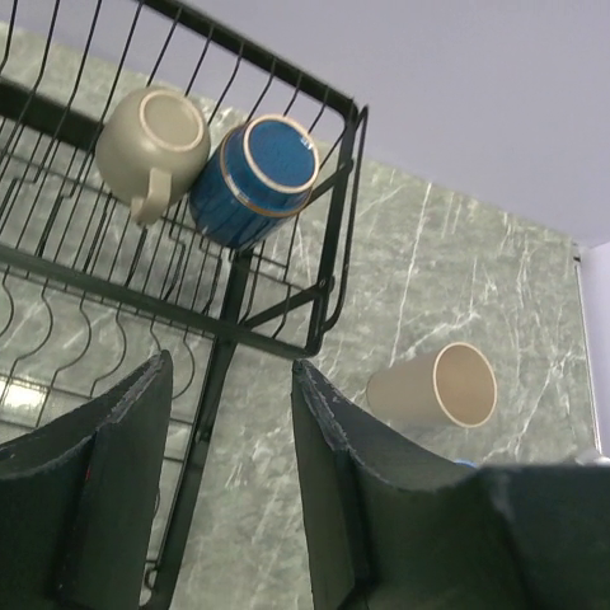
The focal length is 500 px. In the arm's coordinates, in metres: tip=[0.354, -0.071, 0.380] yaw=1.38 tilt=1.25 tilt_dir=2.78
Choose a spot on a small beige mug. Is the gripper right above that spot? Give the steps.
Small beige mug: pixel (151, 140)
Going straight down, the gripper lands at: (77, 438)
Gap right in the picture ≈ -0.007 m, ignoring height (the point only appears right of the landing spot because of the viewpoint)
Gap up in the picture ≈ 0.149 m
Picture right, in the arm's axes = (cos(yaw), sin(yaw)) = (cos(1.38), sin(1.38)) = (0.190, 0.982)
Picture up, in the arm's axes = (-sin(yaw), cos(yaw)) = (-0.982, 0.190)
Move = gap right × picture right + gap up × picture up = -0.007 × (0.190, 0.982) + 0.149 × (-0.982, 0.190) = (-0.148, 0.021) m
New position = tip + move = (0.354, -0.071) + (-0.148, 0.021) = (0.206, -0.050) m
Length of the move = √((-0.148)² + 0.021²) = 0.149 m
Lined up (within 0.02 m)? 0.149 ≥ 0.02, so no
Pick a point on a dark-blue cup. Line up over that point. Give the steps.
Dark-blue cup: pixel (259, 172)
Going straight down, the gripper lands at: (77, 438)
Gap right in the picture ≈ 0.049 m
Gap up in the picture ≈ 0.132 m
Picture right, in the arm's axes = (cos(yaw), sin(yaw)) = (cos(1.38), sin(1.38)) = (0.190, 0.982)
Picture up, in the arm's axes = (-sin(yaw), cos(yaw)) = (-0.982, 0.190)
Move = gap right × picture right + gap up × picture up = 0.049 × (0.190, 0.982) + 0.132 × (-0.982, 0.190) = (-0.120, 0.073) m
New position = tip + move = (0.354, -0.071) + (-0.120, 0.073) = (0.234, 0.002) m
Length of the move = √((-0.120)² + 0.073²) = 0.140 m
Lined up before moving (within 0.02 m)? 0.140 ≥ 0.02, so no
